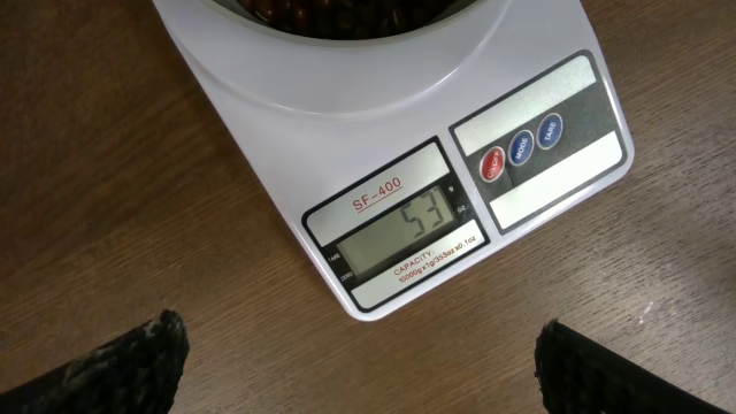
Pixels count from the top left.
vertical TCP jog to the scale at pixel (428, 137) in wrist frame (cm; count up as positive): +2.9
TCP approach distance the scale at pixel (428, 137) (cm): 8.4
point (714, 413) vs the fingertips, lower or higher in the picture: lower
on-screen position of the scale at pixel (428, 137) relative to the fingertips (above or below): above
